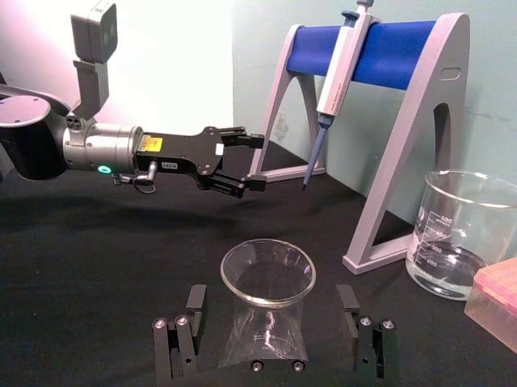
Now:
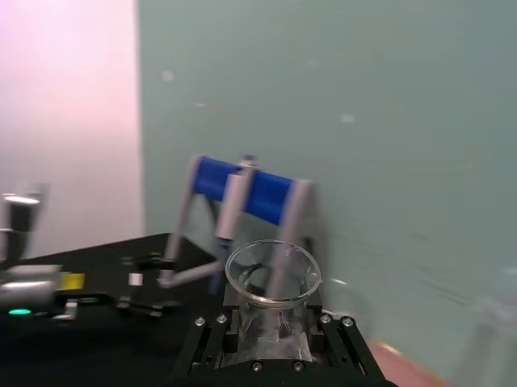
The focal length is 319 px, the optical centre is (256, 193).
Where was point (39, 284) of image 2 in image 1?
[119, 141]
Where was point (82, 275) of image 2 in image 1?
[162, 139]
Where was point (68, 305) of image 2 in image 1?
[149, 168]
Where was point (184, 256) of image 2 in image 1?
[272, 157]
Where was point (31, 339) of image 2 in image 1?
[124, 212]
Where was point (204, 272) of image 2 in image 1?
[294, 173]
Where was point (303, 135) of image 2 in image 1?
out of view
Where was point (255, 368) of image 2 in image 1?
on the gripper
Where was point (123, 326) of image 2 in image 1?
[208, 212]
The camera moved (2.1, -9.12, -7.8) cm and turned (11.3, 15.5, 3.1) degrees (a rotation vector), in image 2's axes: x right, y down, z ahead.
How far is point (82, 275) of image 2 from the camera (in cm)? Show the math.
Same point in image 1: (162, 139)
Lens distortion: small
With the camera's turn undone = (162, 139) rotated by (-11.3, -15.5, -3.1) degrees = (58, 208)
Shift in y = 208 - 275 = -67 px
Pixels from centre = 208 - 193 = 15 px
Depth = (focal length * move down - pixels from centre * move ahead) / shift = (319 * (-9.12) - 15 * (-7.8)) / (-67) = (-2909.28 - (-117)) / (-67) = -2792.28 / (-67) = 41.7 cm
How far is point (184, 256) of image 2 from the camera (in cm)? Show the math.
Same point in image 1: (272, 157)
Lens distortion: small
With the camera's turn undone = (272, 157) rotated by (-11.3, -15.5, -3.1) degrees = (184, 222)
Shift in y = 222 - 256 = -34 px
Pixels from centre = 222 - 193 = 29 px
Depth = (focal length * move down - pixels from centre * move ahead) / shift = (319 * (-9.12) - 29 * (-7.8)) / (-34) = (-2909.28 - (-226.2)) / (-34) = -2683.08 / (-34) = 78.9 cm
